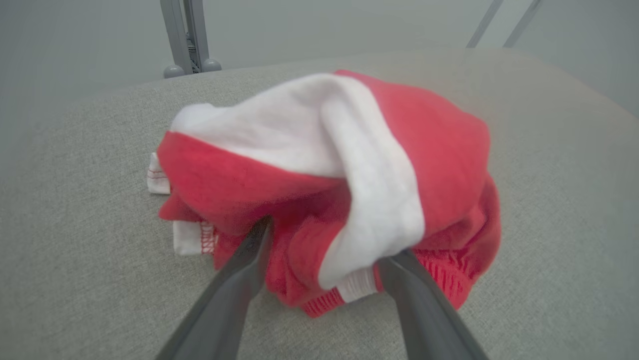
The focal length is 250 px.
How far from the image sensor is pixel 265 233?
0.093 meters

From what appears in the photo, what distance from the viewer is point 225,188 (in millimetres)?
83

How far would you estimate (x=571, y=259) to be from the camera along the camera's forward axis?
0.599 ft

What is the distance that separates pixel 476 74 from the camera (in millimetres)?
347

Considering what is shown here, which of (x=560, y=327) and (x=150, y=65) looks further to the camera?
(x=150, y=65)

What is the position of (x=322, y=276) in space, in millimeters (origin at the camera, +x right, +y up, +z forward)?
(2, -34, 87)

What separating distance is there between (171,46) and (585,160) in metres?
0.661

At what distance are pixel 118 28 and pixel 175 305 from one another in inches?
19.74

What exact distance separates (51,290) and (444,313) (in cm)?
18.3

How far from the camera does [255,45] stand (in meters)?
0.559

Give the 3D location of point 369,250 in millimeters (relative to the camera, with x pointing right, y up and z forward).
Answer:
(16, -22, 76)

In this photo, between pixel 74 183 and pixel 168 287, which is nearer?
pixel 168 287

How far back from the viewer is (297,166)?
0.264 ft

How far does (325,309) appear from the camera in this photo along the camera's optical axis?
0.374 feet

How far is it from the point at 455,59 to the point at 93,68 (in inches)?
24.07

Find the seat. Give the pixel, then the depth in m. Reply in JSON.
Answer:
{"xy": [548, 200], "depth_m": 0.214}

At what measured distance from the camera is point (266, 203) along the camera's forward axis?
3.45 inches

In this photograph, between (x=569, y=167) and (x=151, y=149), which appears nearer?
(x=151, y=149)
